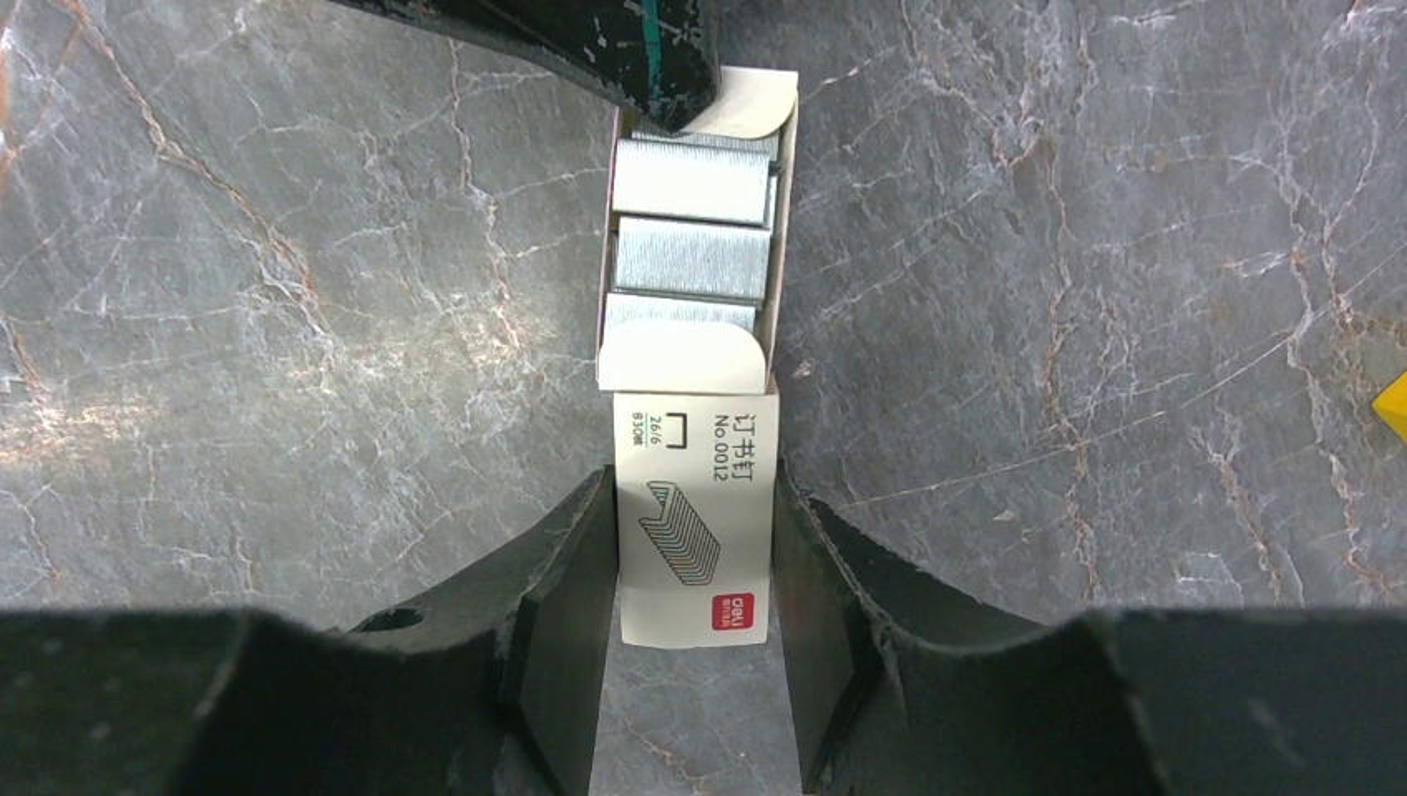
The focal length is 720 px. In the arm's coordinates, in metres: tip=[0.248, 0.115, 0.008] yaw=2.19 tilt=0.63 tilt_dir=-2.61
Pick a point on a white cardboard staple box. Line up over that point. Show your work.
White cardboard staple box: at (686, 368)
Where the gripper would land: (692, 481)
Error right in the picture ~ -0.002 m
Error up in the picture ~ 0.027 m
Picture right, in the arm's axes = (cos(yaw), sin(yaw)) = (cos(2.19), sin(2.19)) = (-0.580, 0.814)
Picture up, in the arm's axes = (-sin(yaw), cos(yaw)) = (-0.814, -0.580)
Move = error right * picture right + error up * picture up = -0.002 * (-0.580, 0.814) + 0.027 * (-0.814, -0.580) = (-0.021, -0.017) m
Goal = tip + move = (0.248, 0.115) + (-0.021, -0.017) = (0.227, 0.098) m
Length of the move = sqrt((-0.021)**2 + (-0.017)**2) = 0.027 m
Lined up to begin with (within 0.02 m)? 0.027 >= 0.02, so no
